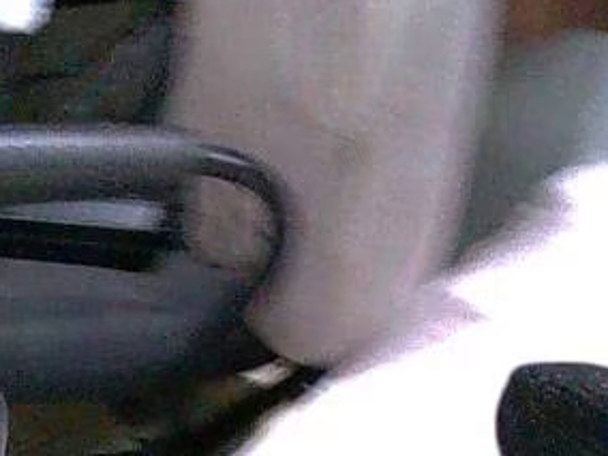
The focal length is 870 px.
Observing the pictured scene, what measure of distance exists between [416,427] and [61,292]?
1.264 ft

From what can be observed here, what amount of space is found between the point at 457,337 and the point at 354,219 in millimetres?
124

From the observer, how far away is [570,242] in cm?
73.0

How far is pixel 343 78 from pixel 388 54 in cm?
3.4

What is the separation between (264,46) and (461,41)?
0.177 metres

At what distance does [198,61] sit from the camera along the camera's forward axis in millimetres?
813

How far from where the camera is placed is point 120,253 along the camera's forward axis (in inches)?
32.61

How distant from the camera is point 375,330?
1.971 ft

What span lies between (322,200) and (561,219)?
0.274 meters

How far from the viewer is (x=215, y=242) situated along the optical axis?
0.767 meters

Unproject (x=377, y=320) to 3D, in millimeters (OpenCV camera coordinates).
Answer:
(50, 64, 596)

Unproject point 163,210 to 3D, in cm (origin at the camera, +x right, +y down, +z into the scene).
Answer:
(-14.1, -1.6, 86.1)

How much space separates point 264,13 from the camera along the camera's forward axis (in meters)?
0.669

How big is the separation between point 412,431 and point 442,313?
136 mm

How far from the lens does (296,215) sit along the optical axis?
2.011 ft

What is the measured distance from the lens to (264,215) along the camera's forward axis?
2.052 ft

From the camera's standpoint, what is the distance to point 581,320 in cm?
63.4

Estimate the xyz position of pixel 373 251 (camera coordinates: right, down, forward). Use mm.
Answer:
(44, 17, 570)
